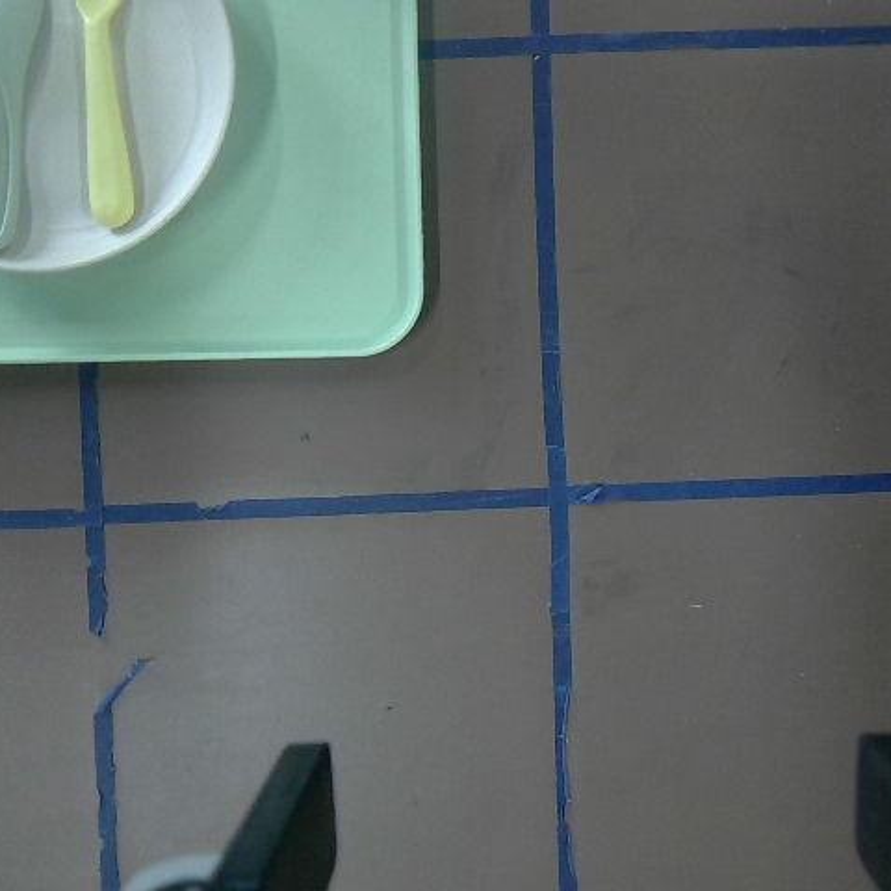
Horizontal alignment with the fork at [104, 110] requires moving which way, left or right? left
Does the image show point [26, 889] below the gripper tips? yes
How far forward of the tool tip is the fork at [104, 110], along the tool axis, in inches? roughly 11.7 in
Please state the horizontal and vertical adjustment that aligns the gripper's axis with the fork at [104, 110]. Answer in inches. left: 9.0 in; up: 7.9 in
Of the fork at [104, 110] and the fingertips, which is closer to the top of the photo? the fork at [104, 110]
